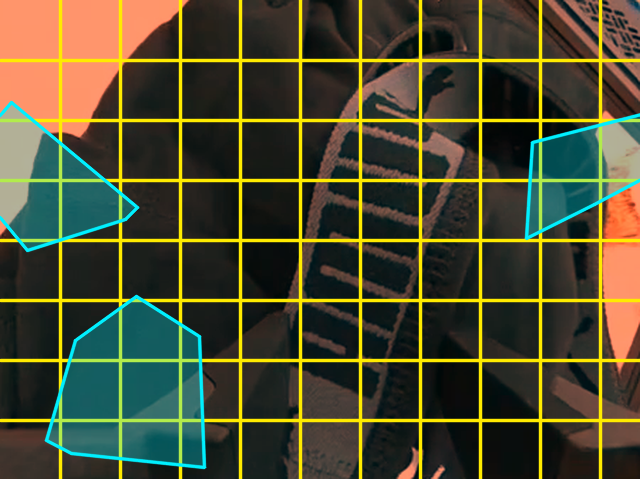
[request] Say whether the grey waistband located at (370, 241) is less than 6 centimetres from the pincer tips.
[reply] yes
